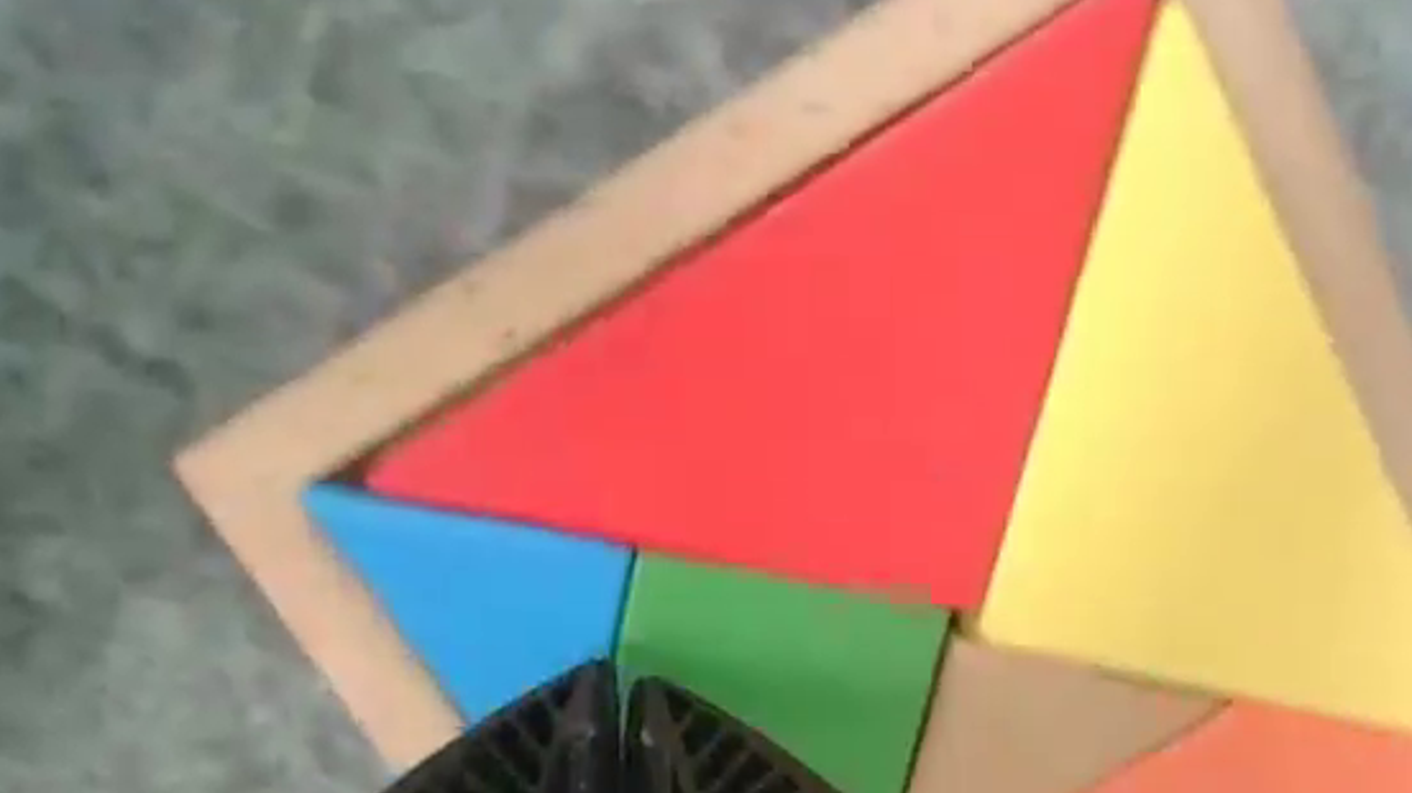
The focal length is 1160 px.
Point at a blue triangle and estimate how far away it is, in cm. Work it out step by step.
Position in the image: (500, 604)
Opposite edges: (436, 682), (471, 514)
Apparent span = √((471 − 436)² + (682 − 514)²) = 172 px
Actual span ≈ 1.9 cm
Distance = focal length × actual span ÷ apparent span = 1160 × 1.9 ÷ 172 = 12.8 cm
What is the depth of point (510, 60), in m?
0.12
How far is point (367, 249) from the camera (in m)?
0.12
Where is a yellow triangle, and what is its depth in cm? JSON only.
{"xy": [1211, 535], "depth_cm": 12.8}
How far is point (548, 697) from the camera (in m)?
0.12
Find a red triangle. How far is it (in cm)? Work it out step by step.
Position in the image: (807, 405)
Opposite edges: (756, 216), (989, 574)
Apparent span = √((989 − 756)² + (574 − 216)²) = 427 px
Actual span ≈ 4.6 cm
Distance = focal length × actual span ÷ apparent span = 1160 × 4.6 ÷ 427 = 12.5 cm
